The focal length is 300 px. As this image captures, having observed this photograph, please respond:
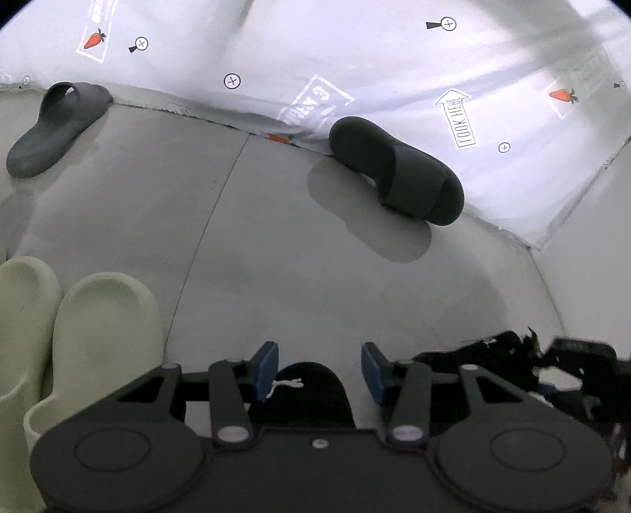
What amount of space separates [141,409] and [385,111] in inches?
21.56

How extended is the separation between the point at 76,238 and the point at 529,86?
29.23 inches

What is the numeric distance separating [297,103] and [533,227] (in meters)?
0.673

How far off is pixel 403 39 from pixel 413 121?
16.4 cm

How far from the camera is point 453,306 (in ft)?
1.314

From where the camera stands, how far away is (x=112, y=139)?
1.145ft

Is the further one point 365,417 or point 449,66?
point 449,66

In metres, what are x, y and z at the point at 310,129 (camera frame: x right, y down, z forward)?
(-0.010, -0.235, 0.513)

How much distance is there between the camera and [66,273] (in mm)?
210

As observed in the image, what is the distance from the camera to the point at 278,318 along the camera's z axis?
0.280 metres

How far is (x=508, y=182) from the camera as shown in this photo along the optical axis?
0.561 m

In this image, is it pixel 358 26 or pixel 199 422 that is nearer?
pixel 199 422

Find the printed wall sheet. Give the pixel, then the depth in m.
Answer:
(355, 46), 0.395 m

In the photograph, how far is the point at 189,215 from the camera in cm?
31.8

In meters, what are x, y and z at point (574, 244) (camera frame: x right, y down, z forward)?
(0.678, -0.046, 0.558)

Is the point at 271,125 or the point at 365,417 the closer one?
the point at 365,417

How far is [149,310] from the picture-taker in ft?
0.674

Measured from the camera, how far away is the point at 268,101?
1.537 ft
